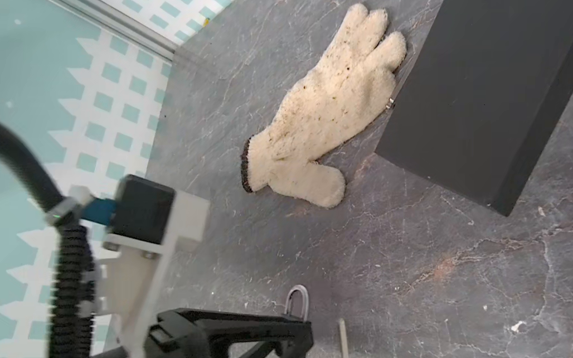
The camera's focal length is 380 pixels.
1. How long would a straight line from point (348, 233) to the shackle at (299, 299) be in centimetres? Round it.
7
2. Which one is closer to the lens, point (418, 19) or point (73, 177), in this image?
point (418, 19)
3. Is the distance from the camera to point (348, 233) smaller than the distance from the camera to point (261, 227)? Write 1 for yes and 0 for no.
1
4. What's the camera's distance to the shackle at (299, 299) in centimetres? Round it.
32
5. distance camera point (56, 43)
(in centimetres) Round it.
83
